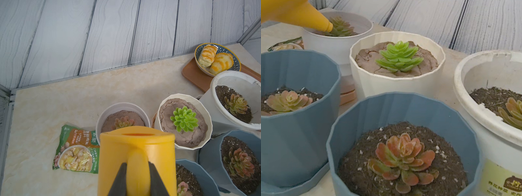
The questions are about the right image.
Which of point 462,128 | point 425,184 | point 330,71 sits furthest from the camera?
point 330,71

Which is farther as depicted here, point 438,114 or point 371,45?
point 371,45

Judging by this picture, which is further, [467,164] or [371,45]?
[371,45]

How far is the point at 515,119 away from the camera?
281mm

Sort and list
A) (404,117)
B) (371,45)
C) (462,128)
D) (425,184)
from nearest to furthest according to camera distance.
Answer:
1. (425,184)
2. (462,128)
3. (404,117)
4. (371,45)

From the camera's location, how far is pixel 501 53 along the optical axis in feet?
1.060

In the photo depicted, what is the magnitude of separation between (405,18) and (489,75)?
0.424 meters

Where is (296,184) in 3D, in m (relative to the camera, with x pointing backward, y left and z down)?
(-0.329, 0.115, 0.094)

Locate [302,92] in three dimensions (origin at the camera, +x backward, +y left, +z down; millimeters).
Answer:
(-359, 123, -9)

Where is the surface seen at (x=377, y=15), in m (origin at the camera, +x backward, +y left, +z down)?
(-0.759, 0.043, -0.235)

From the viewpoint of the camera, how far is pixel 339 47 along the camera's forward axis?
413 millimetres

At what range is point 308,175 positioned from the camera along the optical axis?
326 millimetres

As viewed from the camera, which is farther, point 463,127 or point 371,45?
point 371,45

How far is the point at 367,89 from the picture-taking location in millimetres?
335

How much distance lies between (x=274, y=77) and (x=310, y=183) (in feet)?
0.469

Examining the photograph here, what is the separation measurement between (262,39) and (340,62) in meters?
0.318

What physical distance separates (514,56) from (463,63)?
82 millimetres

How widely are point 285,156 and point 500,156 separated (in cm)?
22.0

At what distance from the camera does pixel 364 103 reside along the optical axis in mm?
274

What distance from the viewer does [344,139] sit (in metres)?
0.262

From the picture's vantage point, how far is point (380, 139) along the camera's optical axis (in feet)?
0.920

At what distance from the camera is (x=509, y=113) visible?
0.973 feet

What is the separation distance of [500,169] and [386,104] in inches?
5.10
